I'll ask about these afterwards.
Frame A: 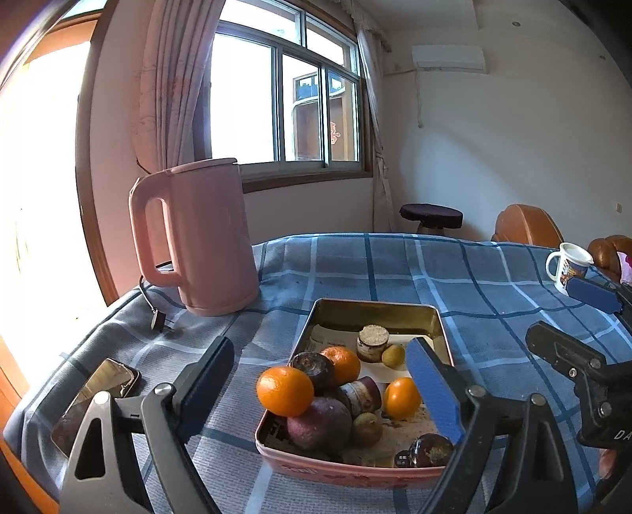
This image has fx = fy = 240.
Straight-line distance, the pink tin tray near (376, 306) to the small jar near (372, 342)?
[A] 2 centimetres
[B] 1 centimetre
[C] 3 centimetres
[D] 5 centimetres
[D]
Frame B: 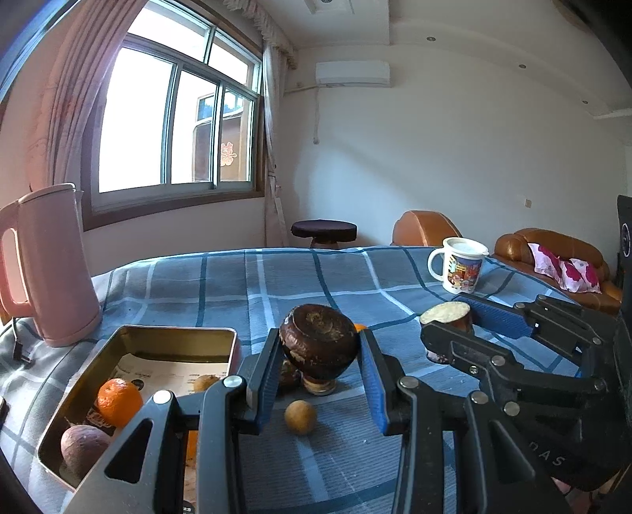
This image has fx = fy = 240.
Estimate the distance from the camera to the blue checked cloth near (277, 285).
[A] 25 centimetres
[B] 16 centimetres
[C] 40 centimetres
[C]
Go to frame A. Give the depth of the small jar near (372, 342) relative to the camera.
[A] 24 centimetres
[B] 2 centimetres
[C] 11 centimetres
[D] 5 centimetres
[A]
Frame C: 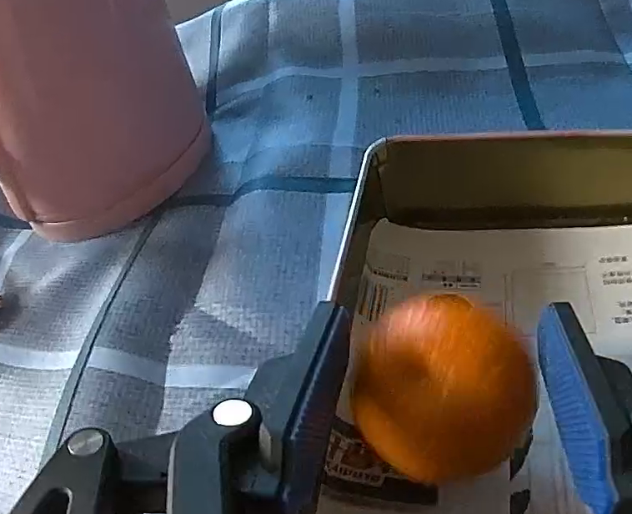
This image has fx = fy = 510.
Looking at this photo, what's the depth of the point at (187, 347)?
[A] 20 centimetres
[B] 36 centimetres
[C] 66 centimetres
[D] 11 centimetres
[A]
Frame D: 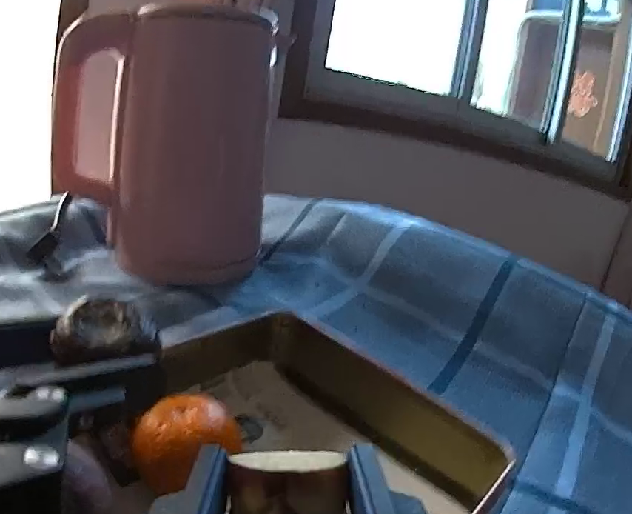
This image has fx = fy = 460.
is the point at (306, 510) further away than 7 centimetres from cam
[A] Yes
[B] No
[A]
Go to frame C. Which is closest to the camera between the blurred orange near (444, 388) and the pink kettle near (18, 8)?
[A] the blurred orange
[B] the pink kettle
[A]
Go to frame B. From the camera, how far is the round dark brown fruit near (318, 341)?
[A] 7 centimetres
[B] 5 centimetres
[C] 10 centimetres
[C]
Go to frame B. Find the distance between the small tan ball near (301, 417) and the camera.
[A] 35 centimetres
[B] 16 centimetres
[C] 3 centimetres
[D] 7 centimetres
[B]
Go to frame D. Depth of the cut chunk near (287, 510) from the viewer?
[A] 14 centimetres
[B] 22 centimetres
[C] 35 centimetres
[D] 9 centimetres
[D]
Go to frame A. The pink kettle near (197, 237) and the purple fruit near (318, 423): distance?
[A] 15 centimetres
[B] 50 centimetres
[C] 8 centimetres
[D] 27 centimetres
[D]
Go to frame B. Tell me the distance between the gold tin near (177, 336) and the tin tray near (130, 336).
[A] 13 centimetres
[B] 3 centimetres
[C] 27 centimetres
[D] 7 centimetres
[D]
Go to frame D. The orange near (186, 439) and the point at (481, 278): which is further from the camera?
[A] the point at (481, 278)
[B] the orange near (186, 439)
[A]
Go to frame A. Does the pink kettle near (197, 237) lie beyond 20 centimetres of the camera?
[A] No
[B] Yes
[B]
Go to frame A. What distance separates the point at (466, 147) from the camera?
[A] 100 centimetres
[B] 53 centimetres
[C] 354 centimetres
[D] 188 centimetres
[D]
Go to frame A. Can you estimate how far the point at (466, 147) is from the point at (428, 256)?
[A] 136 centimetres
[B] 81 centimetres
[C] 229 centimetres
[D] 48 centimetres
[C]
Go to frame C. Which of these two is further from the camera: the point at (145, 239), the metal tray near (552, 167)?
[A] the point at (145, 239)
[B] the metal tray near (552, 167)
[A]
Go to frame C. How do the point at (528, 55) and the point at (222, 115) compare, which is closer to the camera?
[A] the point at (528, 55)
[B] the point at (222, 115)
[A]
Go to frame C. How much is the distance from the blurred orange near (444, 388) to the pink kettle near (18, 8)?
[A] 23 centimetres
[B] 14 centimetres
[A]
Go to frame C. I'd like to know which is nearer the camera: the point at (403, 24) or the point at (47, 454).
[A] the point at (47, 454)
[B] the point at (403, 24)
[A]
